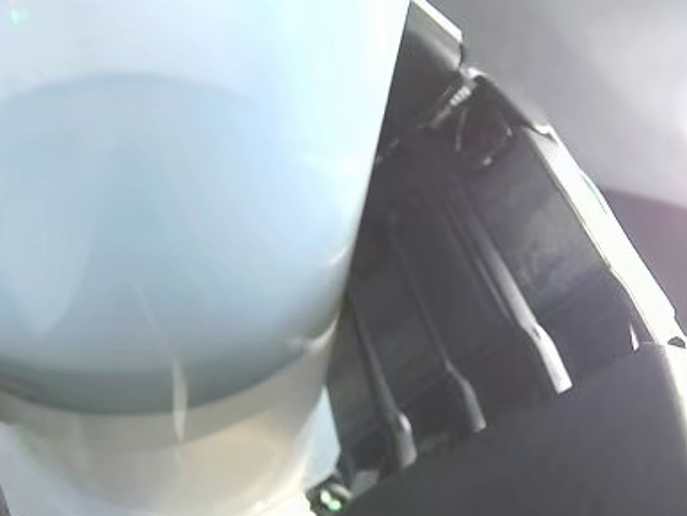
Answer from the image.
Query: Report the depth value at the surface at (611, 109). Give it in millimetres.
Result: 394mm
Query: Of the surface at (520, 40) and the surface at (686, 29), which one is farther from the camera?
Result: the surface at (520, 40)
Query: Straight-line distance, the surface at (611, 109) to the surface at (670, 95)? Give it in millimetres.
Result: 38mm
